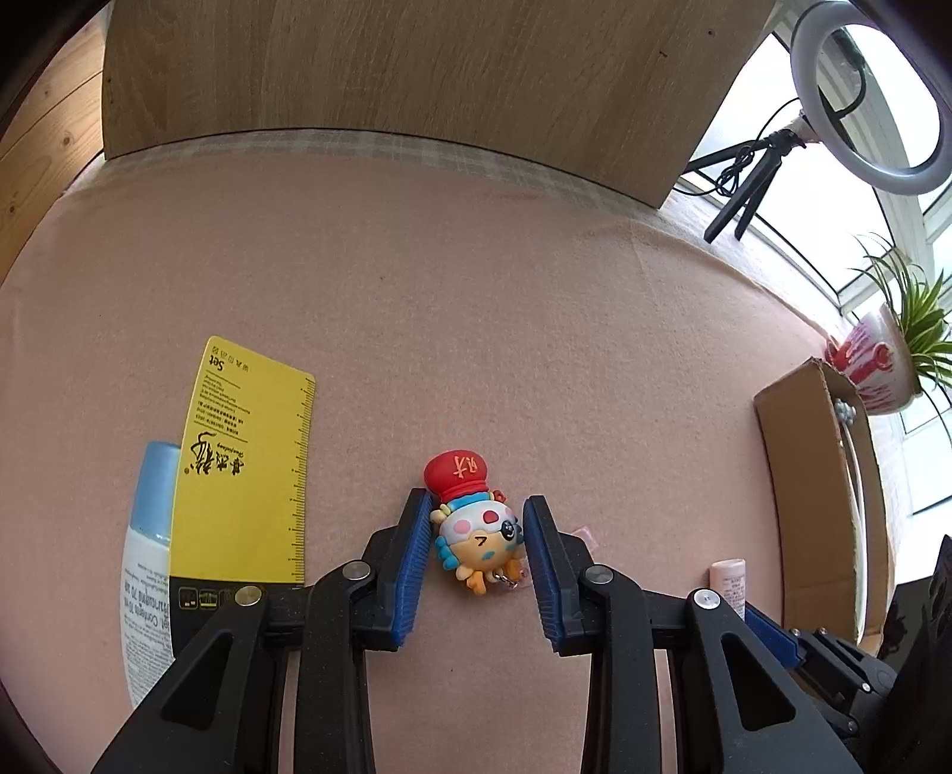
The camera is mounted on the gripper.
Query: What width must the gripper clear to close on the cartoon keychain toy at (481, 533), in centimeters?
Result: around 2.4 centimeters
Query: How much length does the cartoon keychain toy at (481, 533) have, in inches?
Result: around 1.7 inches
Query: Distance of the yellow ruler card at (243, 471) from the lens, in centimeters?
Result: around 8.8 centimeters
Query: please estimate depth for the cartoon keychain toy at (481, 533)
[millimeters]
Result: around 105 millimeters
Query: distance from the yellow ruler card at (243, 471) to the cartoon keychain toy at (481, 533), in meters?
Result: around 0.073 meters
